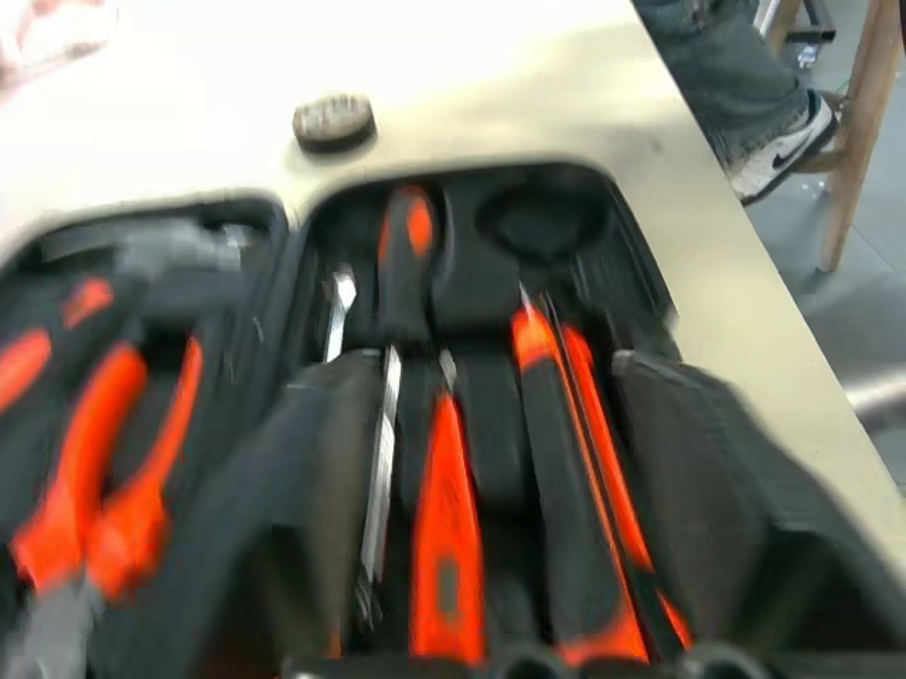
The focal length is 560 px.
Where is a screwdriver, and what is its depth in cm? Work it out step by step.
Position in the image: (448, 566)
Edges: (418, 507), (476, 507)
Apparent size = 476 - 418 = 58 px
Physical size: about 1.6 cm
Depth = focal length * physical size / apparent size = 560 * 1.6 / 58 = 15.4 cm
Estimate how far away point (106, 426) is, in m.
0.197
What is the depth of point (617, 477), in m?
0.151
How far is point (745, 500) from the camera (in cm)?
6.4
